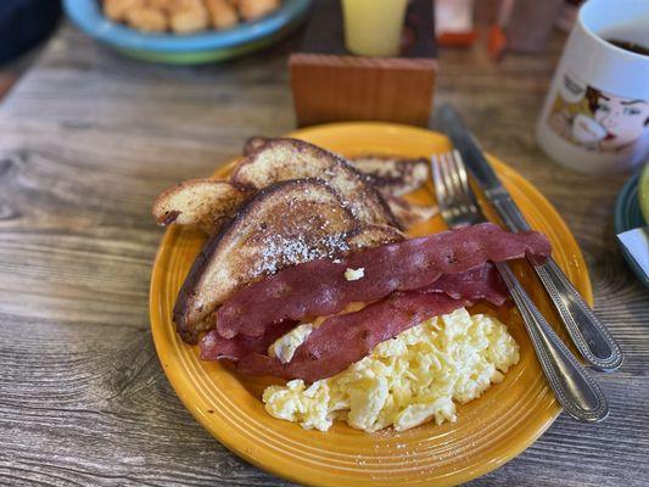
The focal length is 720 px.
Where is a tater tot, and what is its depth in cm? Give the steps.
Pixel: (147, 20)
Opposite edges: (127, 16), (168, 24)
Apparent span = √((168 - 127)² + (24 - 16)²) = 42 px
True span ≈ 3.5 cm
Distance = focal length × true span / apparent span = 720 × 3.5 / 42 = 60.0 cm
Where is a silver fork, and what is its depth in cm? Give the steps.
Pixel: (536, 324)
Opposite edges: (434, 156), (594, 421)
Apparent span = √((594 - 434)² + (421 - 156)²) = 310 px
True span ≈ 16.6 cm
Distance = focal length × true span / apparent span = 720 × 16.6 / 310 = 38.6 cm
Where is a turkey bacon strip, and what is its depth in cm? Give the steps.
Pixel: (376, 276)
Opposite edges: (218, 315), (542, 235)
Apparent span = √((542 - 218)² + (315 - 235)²) = 334 px
True span ≈ 18.5 cm
Distance = focal length × true span / apparent span = 720 × 18.5 / 334 = 39.9 cm
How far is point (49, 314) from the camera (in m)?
0.45
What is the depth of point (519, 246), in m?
0.41
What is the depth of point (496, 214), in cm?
46.1
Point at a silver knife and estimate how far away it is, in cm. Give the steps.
Pixel: (548, 270)
Opposite edges: (441, 110), (611, 370)
Apparent span = √((611 - 441)² + (370 - 110)²) = 311 px
True span ≈ 17.5 cm
Distance = focal length × true span / apparent span = 720 × 17.5 / 311 = 40.5 cm
